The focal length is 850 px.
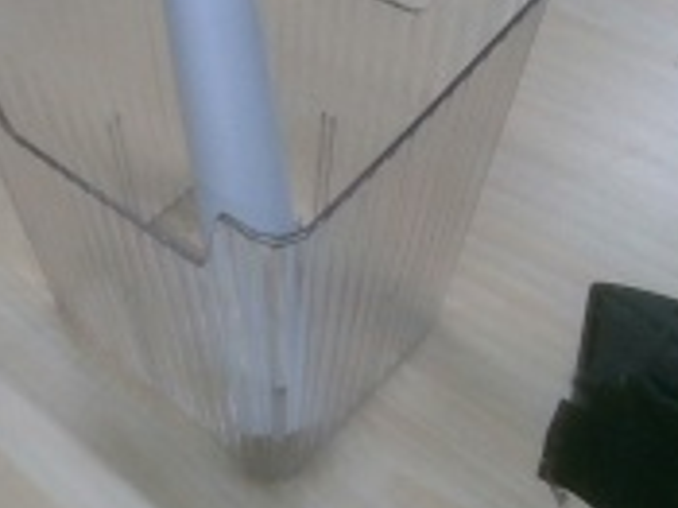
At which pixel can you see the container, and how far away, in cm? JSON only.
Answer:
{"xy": [385, 273], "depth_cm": 19.8}

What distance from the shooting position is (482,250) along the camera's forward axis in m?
0.292

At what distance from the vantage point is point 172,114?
26.6cm

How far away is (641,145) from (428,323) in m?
0.122

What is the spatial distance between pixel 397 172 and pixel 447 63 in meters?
0.058

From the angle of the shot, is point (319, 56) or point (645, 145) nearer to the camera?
point (319, 56)

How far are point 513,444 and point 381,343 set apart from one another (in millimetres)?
50

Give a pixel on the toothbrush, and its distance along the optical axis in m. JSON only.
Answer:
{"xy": [218, 40], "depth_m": 0.208}

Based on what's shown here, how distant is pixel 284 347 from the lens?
0.177 m

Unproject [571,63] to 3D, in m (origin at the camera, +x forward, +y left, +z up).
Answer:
(0.358, -0.090, 0.076)

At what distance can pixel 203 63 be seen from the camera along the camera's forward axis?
20.9 centimetres

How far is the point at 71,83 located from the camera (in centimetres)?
22.6

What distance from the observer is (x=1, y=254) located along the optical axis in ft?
0.907

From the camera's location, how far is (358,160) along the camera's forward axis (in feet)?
0.834

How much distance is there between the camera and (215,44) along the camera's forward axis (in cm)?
20.8

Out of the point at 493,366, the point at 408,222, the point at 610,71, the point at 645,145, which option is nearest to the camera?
the point at 408,222

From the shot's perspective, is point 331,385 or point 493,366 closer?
point 331,385

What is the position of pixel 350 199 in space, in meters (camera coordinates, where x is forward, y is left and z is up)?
(0.156, -0.002, 0.010)

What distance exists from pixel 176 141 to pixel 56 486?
0.116 metres
